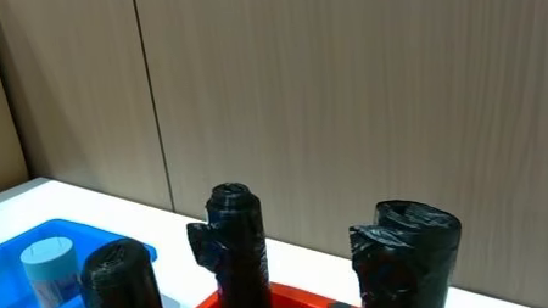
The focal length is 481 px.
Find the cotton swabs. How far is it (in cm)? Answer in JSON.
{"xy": [52, 268], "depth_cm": 44.4}
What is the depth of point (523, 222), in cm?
40.0
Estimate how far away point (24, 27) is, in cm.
79.8
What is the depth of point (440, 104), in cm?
41.1
